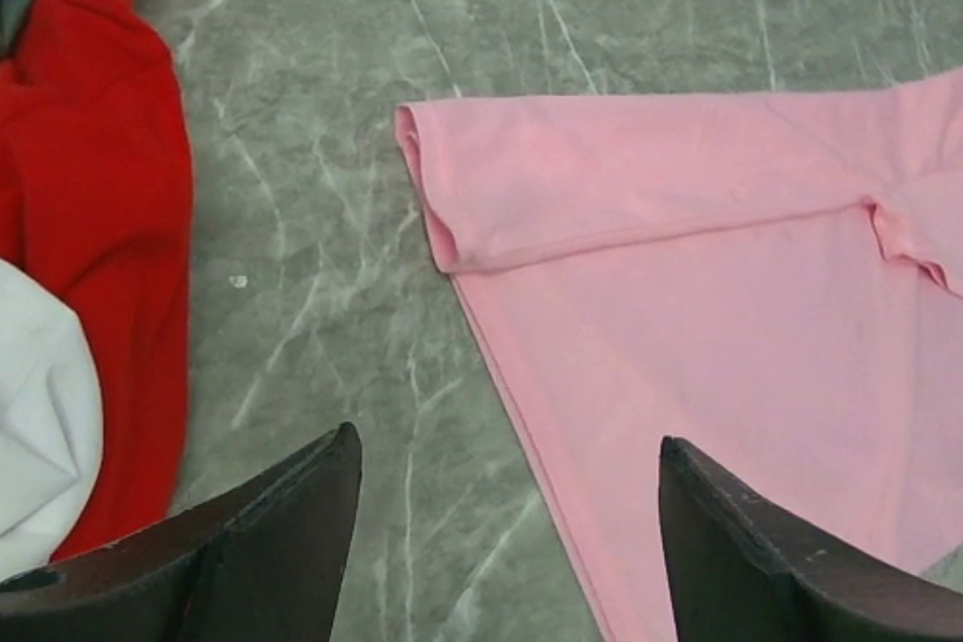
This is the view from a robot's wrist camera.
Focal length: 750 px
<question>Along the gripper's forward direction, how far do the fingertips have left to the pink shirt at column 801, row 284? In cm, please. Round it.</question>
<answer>About 29 cm</answer>
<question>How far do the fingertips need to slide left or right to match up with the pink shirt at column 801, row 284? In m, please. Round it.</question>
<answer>Right: 0.18 m</answer>
